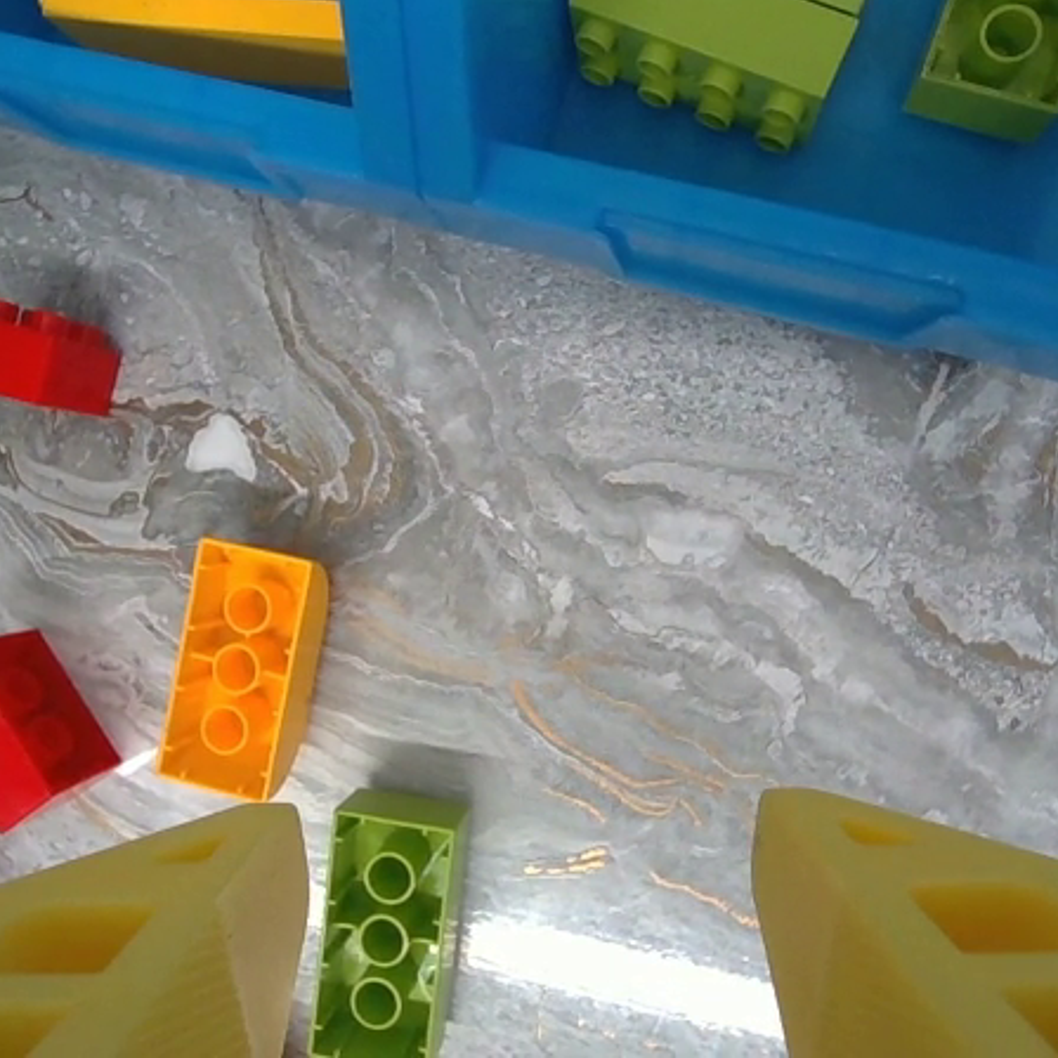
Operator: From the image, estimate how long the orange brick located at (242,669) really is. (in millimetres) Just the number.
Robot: 63
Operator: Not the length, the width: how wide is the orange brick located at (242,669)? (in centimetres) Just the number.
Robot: 3.6
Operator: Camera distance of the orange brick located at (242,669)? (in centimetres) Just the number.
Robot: 23.8
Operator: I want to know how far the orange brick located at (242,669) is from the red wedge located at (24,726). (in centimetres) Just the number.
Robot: 6.0
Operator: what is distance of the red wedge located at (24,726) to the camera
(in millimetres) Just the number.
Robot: 240
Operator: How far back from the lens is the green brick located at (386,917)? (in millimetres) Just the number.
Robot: 230
